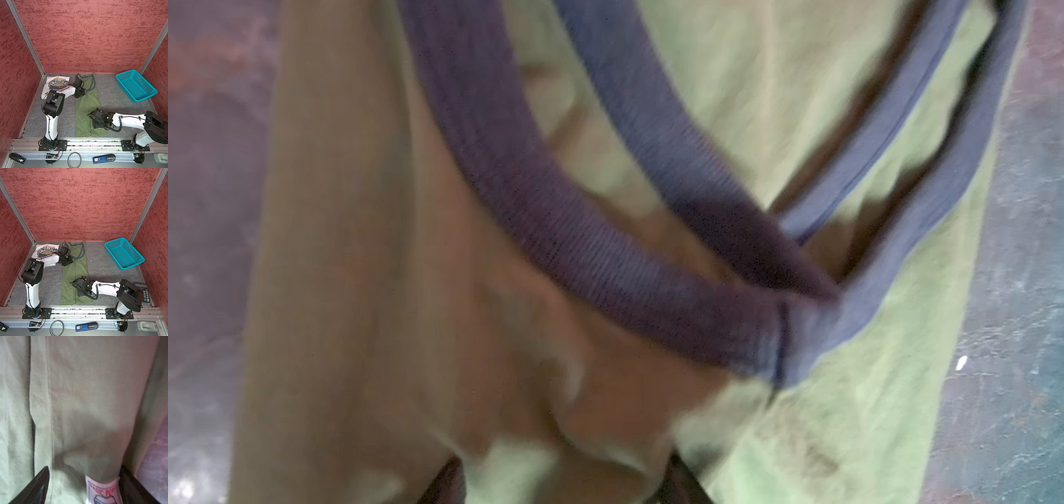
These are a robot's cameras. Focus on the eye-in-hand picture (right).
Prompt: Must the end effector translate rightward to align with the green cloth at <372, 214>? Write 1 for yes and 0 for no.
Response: 0

